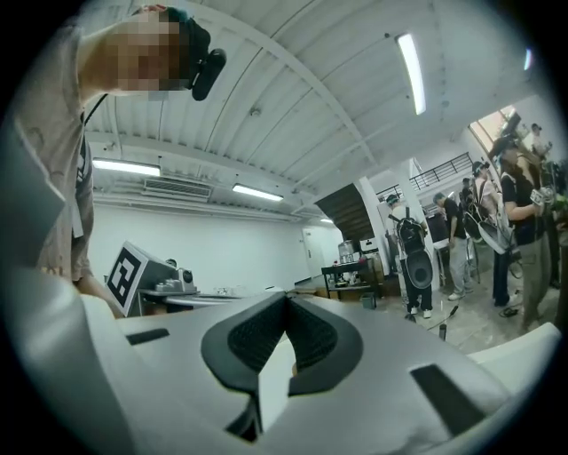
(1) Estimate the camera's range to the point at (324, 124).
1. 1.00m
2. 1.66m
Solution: 2.
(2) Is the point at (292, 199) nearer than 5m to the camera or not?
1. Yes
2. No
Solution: 1.
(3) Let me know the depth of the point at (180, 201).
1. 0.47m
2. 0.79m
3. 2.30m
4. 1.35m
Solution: 3.
